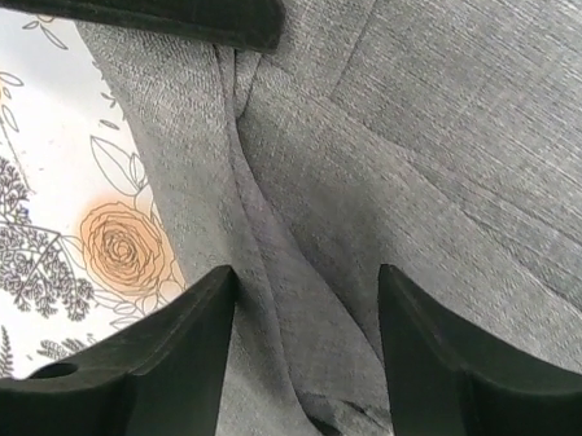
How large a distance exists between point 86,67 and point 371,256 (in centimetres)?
11.6

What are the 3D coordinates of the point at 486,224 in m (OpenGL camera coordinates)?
(0.060, -0.002, -0.153)

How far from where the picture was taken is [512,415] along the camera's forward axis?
0.165 ft

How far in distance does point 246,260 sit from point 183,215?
2.8 cm

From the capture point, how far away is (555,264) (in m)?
0.151

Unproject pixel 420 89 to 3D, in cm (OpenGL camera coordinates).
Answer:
(3.8, 3.7, -14.6)

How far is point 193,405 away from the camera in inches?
3.88

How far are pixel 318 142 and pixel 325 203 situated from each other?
0.021 m

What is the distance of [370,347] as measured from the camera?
0.181 m

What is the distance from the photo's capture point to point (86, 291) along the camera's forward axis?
0.211 metres

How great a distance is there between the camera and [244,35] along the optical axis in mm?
127

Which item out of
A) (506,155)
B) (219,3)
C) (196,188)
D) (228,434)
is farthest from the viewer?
(228,434)

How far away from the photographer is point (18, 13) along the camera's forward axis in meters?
0.176

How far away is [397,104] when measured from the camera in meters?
0.149

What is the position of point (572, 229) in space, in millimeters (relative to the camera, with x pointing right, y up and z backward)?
(83, -3, -147)

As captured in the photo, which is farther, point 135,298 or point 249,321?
point 135,298

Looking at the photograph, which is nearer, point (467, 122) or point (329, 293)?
point (467, 122)

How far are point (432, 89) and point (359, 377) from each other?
0.104 m

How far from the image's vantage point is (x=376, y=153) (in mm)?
155

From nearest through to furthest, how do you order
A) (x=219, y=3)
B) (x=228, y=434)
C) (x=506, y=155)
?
(x=219, y=3)
(x=506, y=155)
(x=228, y=434)

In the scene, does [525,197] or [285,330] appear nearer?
[525,197]

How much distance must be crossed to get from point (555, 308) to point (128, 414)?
137mm

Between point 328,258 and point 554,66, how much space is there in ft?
0.294
